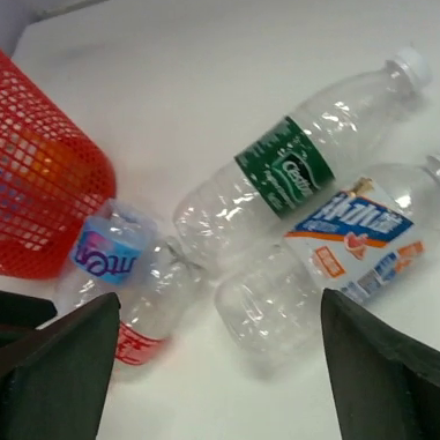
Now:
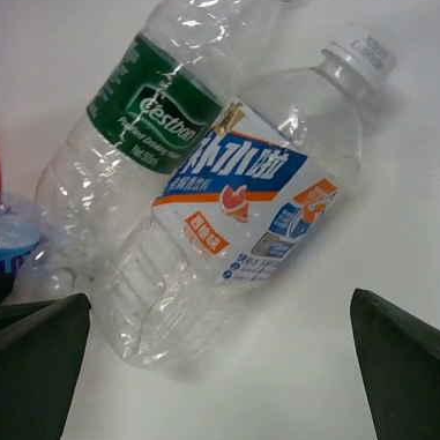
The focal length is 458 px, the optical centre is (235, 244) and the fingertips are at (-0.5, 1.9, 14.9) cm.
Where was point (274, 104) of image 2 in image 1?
[394, 184]
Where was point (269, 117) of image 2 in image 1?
[391, 192]
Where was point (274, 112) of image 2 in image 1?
[394, 189]
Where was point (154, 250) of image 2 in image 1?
[281, 268]
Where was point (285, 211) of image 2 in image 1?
[389, 257]
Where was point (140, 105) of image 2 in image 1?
[283, 165]
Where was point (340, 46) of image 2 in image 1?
out of view
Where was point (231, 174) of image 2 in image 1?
[356, 225]
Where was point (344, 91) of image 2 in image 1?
out of view
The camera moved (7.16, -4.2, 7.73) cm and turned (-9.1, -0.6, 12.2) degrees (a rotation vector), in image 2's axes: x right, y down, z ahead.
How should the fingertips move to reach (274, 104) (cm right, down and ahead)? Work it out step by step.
Match in image 1: (394, 184)
Lens distortion: small
Without the rotation = (394, 184) rotated by (9.1, 0.6, -12.2) degrees = (381, 73)
Parallax in x = 381 - 274 = 107 px
Pixels from centre = 381 - 235 = 146 px
Depth = (focal length * move right - pixels from centre * move ahead) / parallax = (458 * 7.16 - 146 * 7.73) / 107 = (3279.28 - 1128.58) / 107 = 2150.7 / 107 = 20.1 cm
Right of the camera = (x - centre x) * depth / focal length = (274 - 235) * 20.1 / 458 = 1.7 cm
Down from the camera = (y - centre y) * depth / focal length = (104 - 244) * 20.1 / 458 = -6.1 cm
From the fingertips = (right, down, depth) - fingertips = (1.7, -6.1, 20.1) - (-0.5, 1.9, 14.9) = (2.2, -8.0, 5.2) cm
Between the fingers? no
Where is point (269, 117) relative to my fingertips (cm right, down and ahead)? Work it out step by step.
Match in image 1: (391, 192)
Lens distortion: small
Without the rotation = (391, 192) rotated by (9.1, 0.6, -12.2) degrees = (379, 82)
Parallax in x = 379 - 269 = 110 px
Pixels from centre = 379 - 235 = 144 px
Depth = (focal length * move right - pixels from centre * move ahead) / parallax = (458 * 7.16 - 144 * 7.73) / 110 = (3279.28 - 1113.12) / 110 = 2166.16 / 110 = 19.7 cm
Right of the camera = (x - centre x) * depth / focal length = (269 - 235) * 19.7 / 458 = 1.5 cm
Down from the camera = (y - centre y) * depth / focal length = (117 - 244) * 19.7 / 458 = -5.5 cm
From the fingertips = (right, down, depth) - fingertips = (1.5, -5.5, 19.7) - (-0.5, 1.9, 14.9) = (2.0, -7.4, 4.8) cm
Between the fingers? no
